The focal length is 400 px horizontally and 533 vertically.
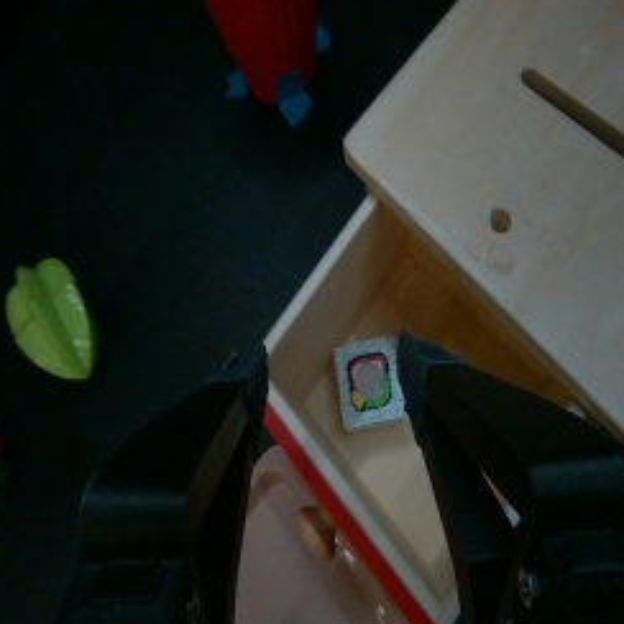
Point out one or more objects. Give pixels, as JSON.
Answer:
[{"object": "wooden box", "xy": [510, 167]}]

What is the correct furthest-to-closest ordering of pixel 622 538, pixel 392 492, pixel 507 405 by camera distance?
pixel 392 492 → pixel 507 405 → pixel 622 538

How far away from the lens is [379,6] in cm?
34.7

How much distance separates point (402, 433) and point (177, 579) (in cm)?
18.9

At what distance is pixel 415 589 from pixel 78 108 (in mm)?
411

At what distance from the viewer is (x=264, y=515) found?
9.68 inches

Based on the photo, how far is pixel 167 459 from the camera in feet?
0.261

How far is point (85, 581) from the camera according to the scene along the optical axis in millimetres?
69

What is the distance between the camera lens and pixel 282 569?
23.5cm

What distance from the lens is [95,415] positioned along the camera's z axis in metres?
0.284

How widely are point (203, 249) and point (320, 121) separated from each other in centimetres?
12.1

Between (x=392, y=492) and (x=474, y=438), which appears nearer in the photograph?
(x=474, y=438)

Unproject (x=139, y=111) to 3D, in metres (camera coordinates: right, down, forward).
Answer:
(-0.156, -0.136, 0.360)

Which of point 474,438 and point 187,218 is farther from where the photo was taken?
point 187,218

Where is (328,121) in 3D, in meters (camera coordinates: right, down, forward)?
(0.013, -0.114, 0.320)

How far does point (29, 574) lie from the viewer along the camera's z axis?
0.260 m

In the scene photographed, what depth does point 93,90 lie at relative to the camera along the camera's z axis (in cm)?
37.9

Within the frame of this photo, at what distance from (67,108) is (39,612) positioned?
31.9cm
